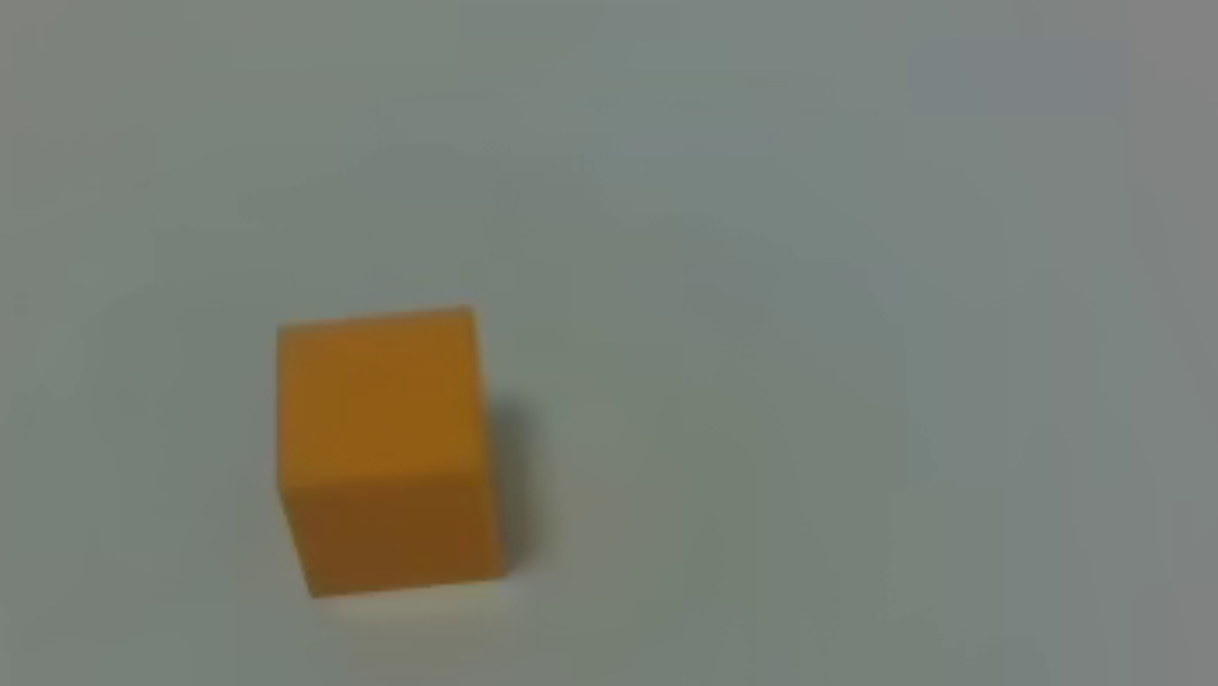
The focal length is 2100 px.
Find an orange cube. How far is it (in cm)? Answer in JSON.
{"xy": [386, 453], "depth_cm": 38.9}
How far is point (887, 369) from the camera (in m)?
0.441
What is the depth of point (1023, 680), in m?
0.392
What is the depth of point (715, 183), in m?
0.481
